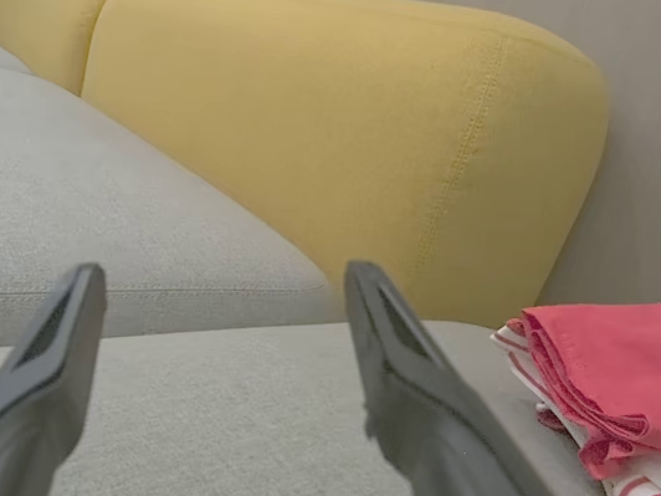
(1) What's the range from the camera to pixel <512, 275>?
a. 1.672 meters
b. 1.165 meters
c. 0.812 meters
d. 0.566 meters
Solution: c. 0.812 meters
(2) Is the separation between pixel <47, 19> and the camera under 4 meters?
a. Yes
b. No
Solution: a. Yes
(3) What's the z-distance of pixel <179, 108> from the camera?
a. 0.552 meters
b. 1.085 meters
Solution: b. 1.085 meters
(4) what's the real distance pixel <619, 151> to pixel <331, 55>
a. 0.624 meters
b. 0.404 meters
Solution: b. 0.404 meters
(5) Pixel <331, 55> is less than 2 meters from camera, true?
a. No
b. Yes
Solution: b. Yes
